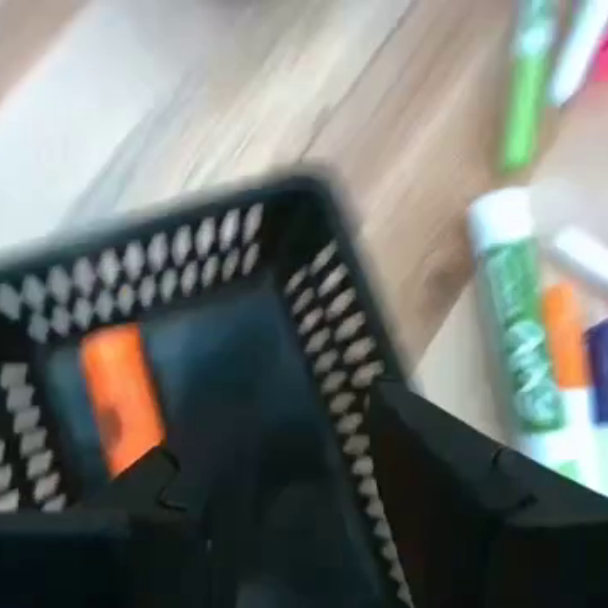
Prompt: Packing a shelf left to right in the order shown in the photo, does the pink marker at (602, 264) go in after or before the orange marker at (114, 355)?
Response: after

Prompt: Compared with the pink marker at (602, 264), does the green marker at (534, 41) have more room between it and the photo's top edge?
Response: no

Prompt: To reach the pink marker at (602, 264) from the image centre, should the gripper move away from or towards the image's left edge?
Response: away from

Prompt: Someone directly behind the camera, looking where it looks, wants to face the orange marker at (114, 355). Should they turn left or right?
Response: left

